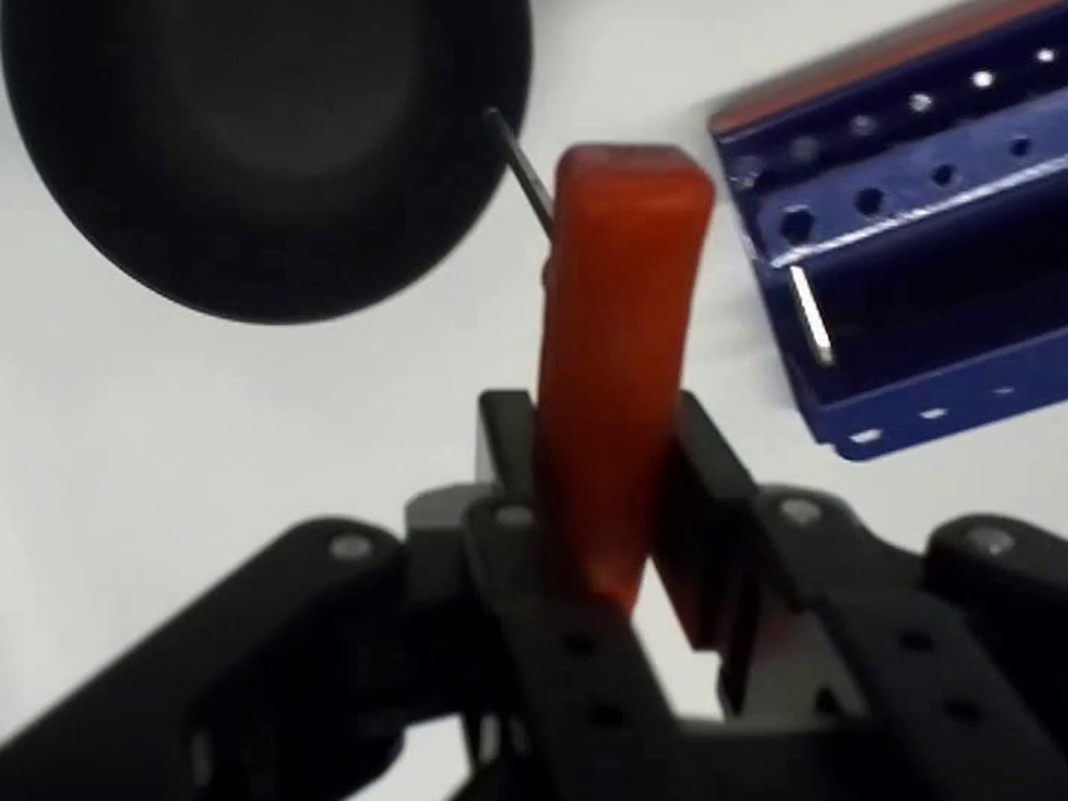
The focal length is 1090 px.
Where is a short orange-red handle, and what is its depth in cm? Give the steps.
Location: (628, 303)
Edges: (539, 367), (681, 384)
Size in the image = sqrt((681 - 539)**2 + (384 - 367)**2) = 143 px
Physical size ~ 1.9 cm
Depth = focal length * physical size / size in the image = 1090 * 1.9 / 143 = 14.5 cm
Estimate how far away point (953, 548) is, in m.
0.119
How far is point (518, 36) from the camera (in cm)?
35.9
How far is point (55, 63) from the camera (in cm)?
39.1
